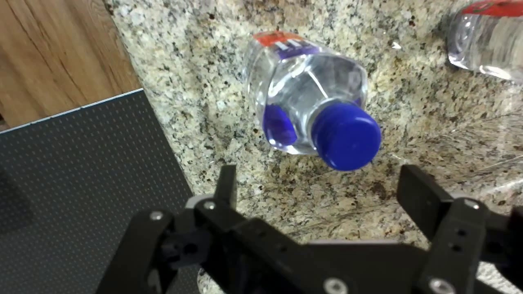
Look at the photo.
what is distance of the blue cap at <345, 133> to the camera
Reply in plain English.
The blue cap at <345, 133> has a depth from the camera of 13.3 centimeters.
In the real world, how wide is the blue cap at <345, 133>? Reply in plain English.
The breadth of the blue cap at <345, 133> is about 3.3 centimeters.
